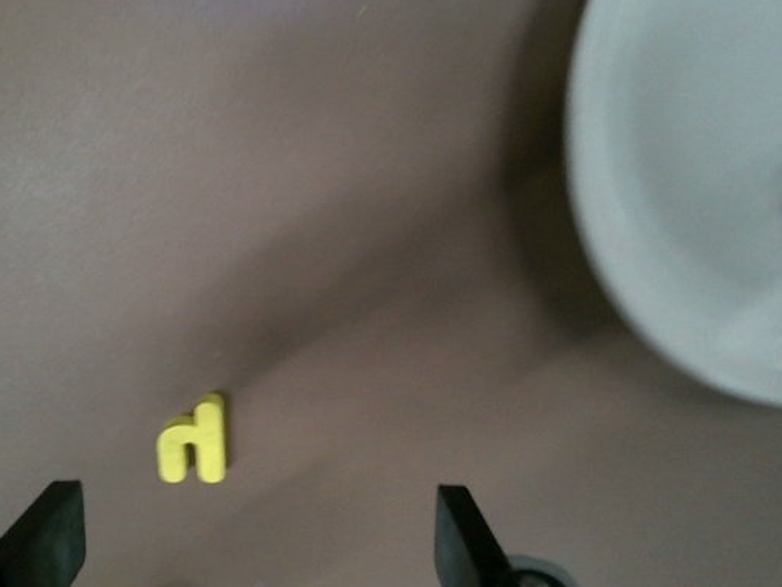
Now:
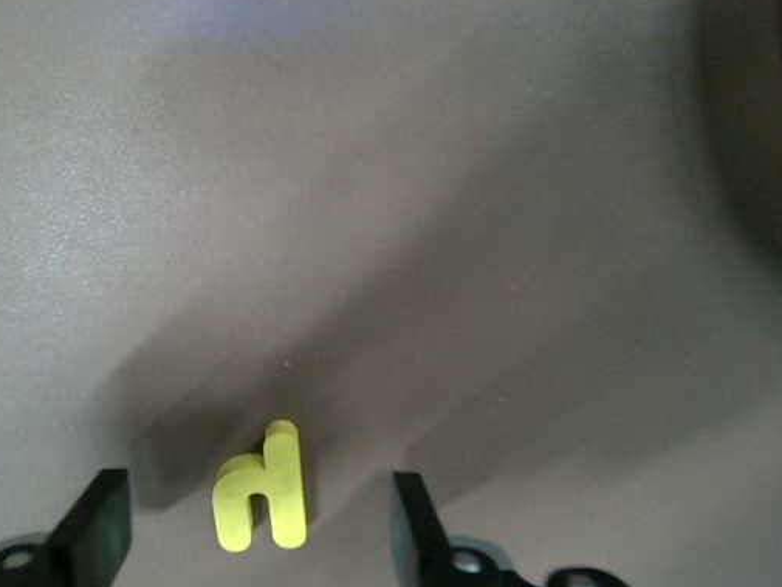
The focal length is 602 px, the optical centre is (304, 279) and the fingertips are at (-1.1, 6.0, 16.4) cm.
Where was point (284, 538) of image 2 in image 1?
[208, 475]
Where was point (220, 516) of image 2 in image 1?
[162, 457]
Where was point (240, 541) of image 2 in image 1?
[176, 475]
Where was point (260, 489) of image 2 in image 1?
[193, 440]
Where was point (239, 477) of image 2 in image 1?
[177, 431]
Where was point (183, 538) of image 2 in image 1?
[135, 470]
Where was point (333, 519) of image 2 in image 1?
[245, 464]
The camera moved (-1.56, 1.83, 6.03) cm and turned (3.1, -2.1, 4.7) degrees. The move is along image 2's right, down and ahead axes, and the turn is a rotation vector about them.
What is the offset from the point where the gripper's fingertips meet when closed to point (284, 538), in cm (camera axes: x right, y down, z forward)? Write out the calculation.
In image 1: (208, 475)
Lens distortion: small
Corrected for the turn = (208, 475) rotated by (-3.1, 2.1, -4.7) degrees = (247, 517)
Disparity in x = 247 − 284 = -37 px
Pixels from centre = 247 − 304 = -57 px
Depth = (focal length × move right − pixels from centre × move ahead) / disparity = (602 × (-1.56) − (-57) × 6.03) / (-37) = (-939.12 − (-343.71)) / (-37) = -595.41 / (-37) = 16.1 cm
Right of the camera = (x − centre x) × depth / focal length = (284 − 304) × 16.1 / 602 = -0.5 cm
Down from the camera = (y − centre y) × depth / focal length = (538 − 279) × 16.1 / 602 = 6.9 cm
From the fingertips = (right, down, depth) − fingertips = (-0.5, 6.9, 16.1) − (-1.1, 6.0, 16.4) = (0.6, 0.9, -0.3) cm
Between the fingers? yes
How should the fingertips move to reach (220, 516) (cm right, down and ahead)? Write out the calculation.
In image 1: (162, 457)
Lens distortion: small
Corrected for the turn = (162, 457) rotated by (-3.1, 2.1, -4.7) degrees = (199, 502)
Disparity in x = 199 − 220 = -21 px
Pixels from centre = 199 − 304 = -105 px
Depth = (focal length × move right − pixels from centre × move ahead) / disparity = (602 × (-1.56) − (-105) × 6.03) / (-21) = (-939.12 − (-633.15)) / (-21) = -305.97 / (-21) = 14.6 cm
Right of the camera = (x − centre x) × depth / focal length = (220 − 304) × 14.6 / 602 = -2.0 cm
Down from the camera = (y − centre y) × depth / focal length = (516 − 279) × 14.6 / 602 = 5.7 cm
From the fingertips = (right, down, depth) − fingertips = (-2.0, 5.7, 14.6) − (-1.1, 6.0, 16.4) = (-0.9, -0.3, -1.8) cm
Between the fingers? yes
